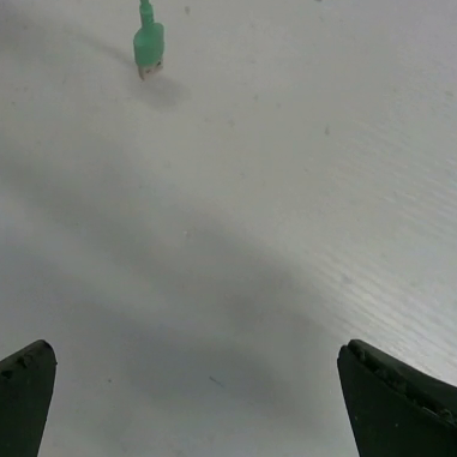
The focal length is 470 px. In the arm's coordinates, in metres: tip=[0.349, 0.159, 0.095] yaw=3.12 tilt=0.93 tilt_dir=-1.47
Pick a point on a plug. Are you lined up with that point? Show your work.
Plug: at (146, 48)
Spot straight below the gripper: (230, 337)
Gap right in the picture ≈ -0.045 m
Gap up in the picture ≈ 0.162 m
Picture right, in the arm's axes = (cos(yaw), sin(yaw)) = (cos(3.12), sin(3.12)) = (-1.000, 0.022)
Picture up, in the arm's axes = (-sin(yaw), cos(yaw)) = (-0.022, -1.000)
Move = gap right × picture right + gap up × picture up = -0.045 × (-1.000, 0.022) + 0.162 × (-0.022, -1.000) = (0.041, -0.163) m
Target = tip + move = (0.349, 0.159) + (0.041, -0.163) = (0.390, -0.004) m
Length of the move = √(0.041² + (-0.163)²) = 0.168 m
Lined up (within 0.02 m)? 0.168 ≥ 0.02, so no
